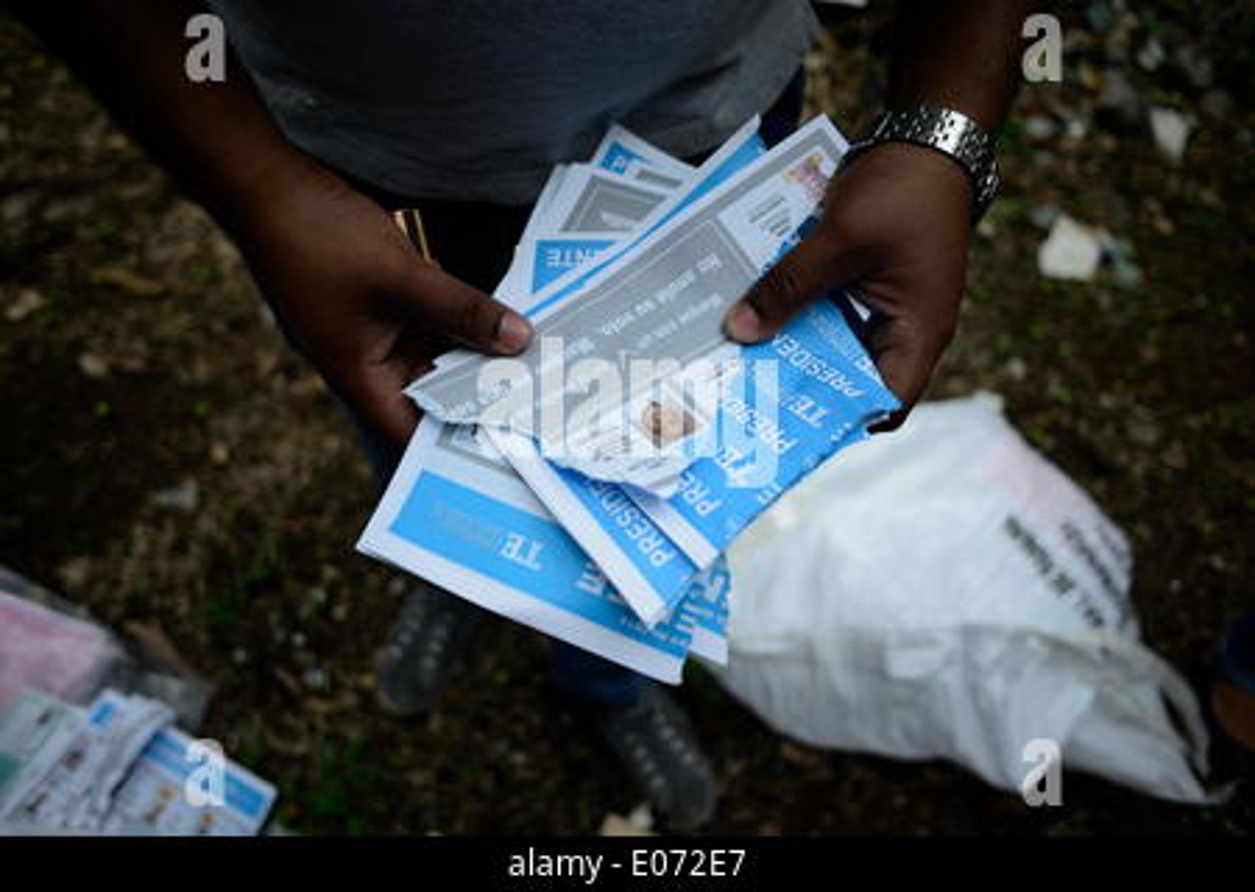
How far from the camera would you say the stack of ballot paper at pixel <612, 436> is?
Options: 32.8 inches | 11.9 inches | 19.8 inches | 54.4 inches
19.8 inches
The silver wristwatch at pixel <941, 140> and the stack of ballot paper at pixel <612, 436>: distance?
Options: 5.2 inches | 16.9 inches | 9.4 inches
9.4 inches
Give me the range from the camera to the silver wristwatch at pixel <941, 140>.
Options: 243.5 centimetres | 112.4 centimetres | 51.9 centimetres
51.9 centimetres
